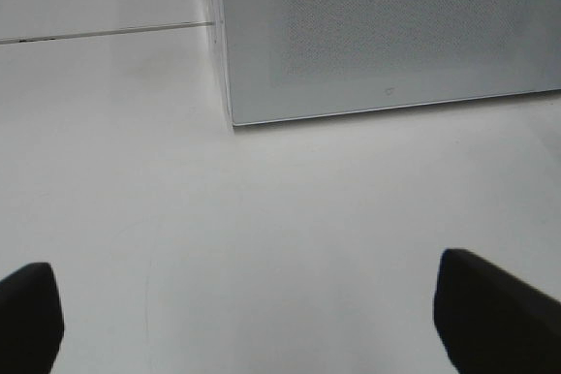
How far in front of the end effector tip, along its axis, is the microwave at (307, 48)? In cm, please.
38.5 cm.
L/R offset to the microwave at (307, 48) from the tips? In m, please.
0.062 m to the right.
